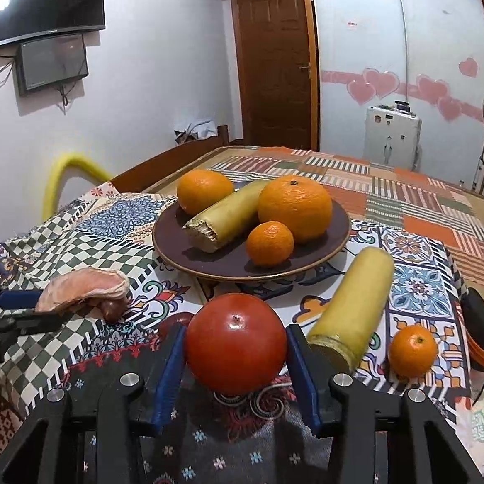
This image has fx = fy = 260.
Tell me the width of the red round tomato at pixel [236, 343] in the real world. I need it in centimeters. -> approx. 4.6 cm
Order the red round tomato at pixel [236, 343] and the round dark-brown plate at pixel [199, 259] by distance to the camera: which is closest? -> the red round tomato
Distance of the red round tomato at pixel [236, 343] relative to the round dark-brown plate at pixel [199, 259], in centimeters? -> approx. 13.1 cm
